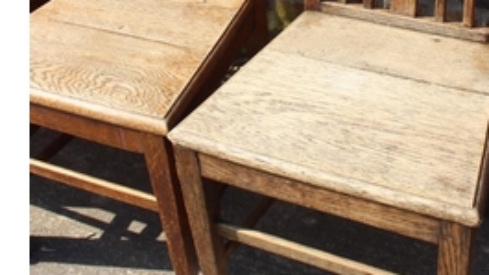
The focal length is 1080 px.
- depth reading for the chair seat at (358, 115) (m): 1.70
